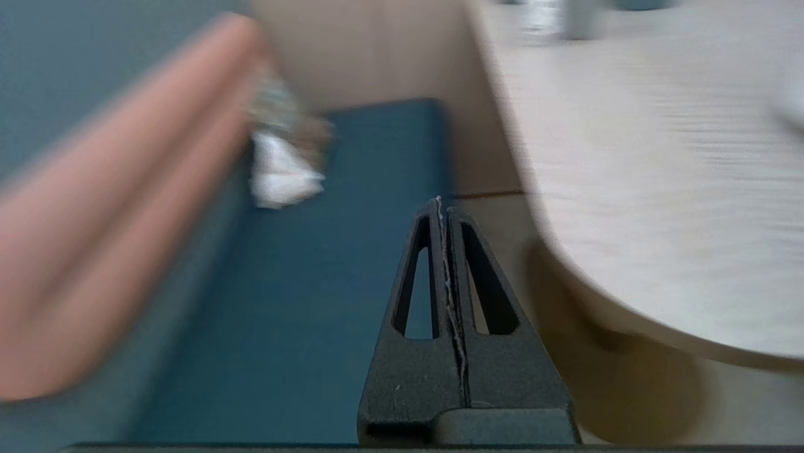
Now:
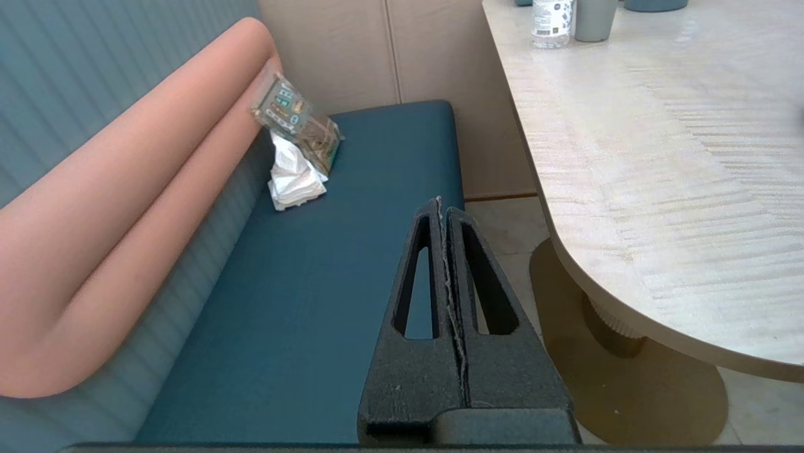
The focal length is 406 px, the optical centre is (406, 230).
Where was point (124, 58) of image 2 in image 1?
[112, 58]
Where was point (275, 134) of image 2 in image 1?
[268, 133]
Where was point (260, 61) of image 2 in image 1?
[248, 59]
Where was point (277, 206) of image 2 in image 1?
[272, 205]
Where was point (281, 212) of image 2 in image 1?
[275, 211]
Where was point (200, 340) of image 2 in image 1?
[194, 340]
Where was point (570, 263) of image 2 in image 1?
[558, 258]
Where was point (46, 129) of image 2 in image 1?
[34, 130]
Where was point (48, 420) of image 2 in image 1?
[41, 422]
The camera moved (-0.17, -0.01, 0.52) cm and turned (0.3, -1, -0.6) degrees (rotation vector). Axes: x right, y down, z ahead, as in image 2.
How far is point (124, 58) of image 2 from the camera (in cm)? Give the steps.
Match in image 1: (112, 58)
Lens distortion: small
With the camera's turn undone = (112, 58) rotated by (-0.3, 1, 0.6) degrees = (125, 60)
Parallax in y = 60 - 58 = 2 px, too small to triangulate
Depth by eye ~ 66.5 cm
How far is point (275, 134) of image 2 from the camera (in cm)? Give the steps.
Match in image 1: (268, 133)
Lens distortion: small
With the camera's turn undone = (268, 133) rotated by (-0.3, 1, 0.6) degrees = (277, 134)
Parallax in x = 277 - 275 = 2 px, too small to triangulate
Depth by eye ~ 103.7 cm
